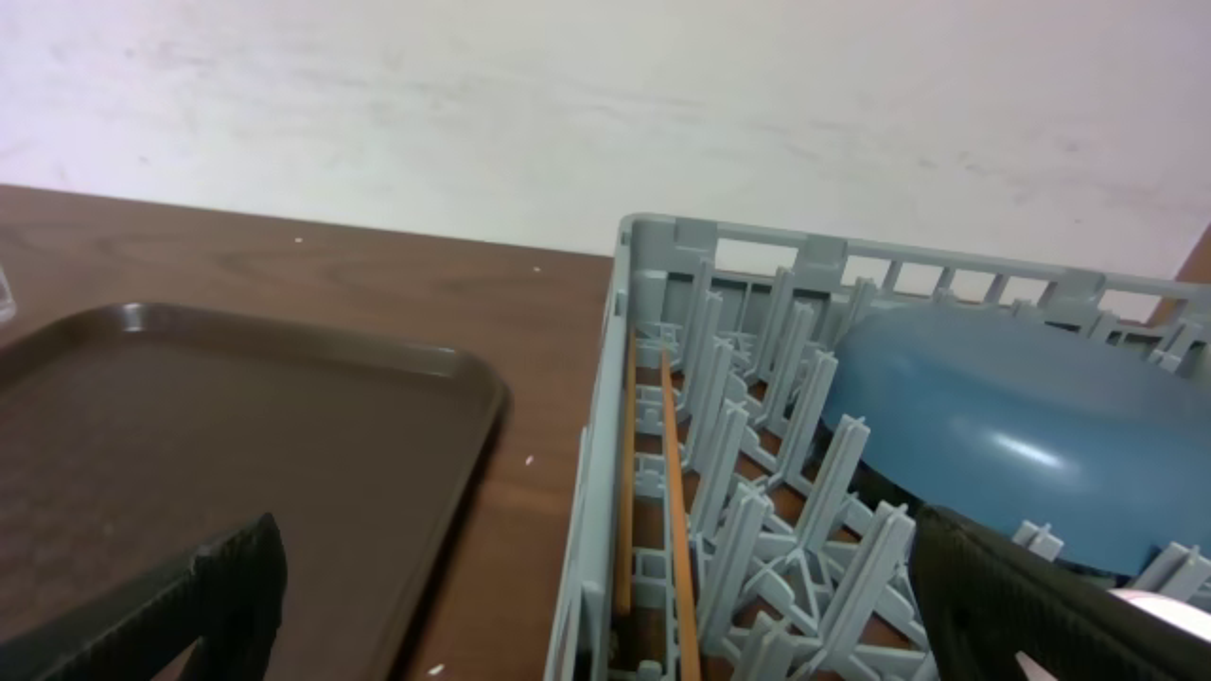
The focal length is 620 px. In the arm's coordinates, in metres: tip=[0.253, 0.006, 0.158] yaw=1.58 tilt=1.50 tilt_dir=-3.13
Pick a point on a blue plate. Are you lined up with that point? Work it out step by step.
Blue plate: pixel (1041, 432)
Going straight down, the gripper lands: below the picture
Error right in the picture ≈ 0.186 m
Error up in the picture ≈ 0.136 m
Picture right, in the arm's axes = (cos(yaw), sin(yaw)) = (cos(1.58), sin(1.58)) = (-0.009, 1.000)
Picture up, in the arm's axes = (-sin(yaw), cos(yaw)) = (-1.000, -0.009)
Move = error right × picture right + error up × picture up = 0.186 × (-0.009, 1.000) + 0.136 × (-1.000, -0.009) = (-0.138, 0.185) m
New position = tip + move = (0.253, 0.006) + (-0.138, 0.185) = (0.115, 0.191) m
Length of the move = √((-0.138)² + 0.185²) = 0.231 m
Lined up (within 0.02 m)? 0.231 ≥ 0.02, so no
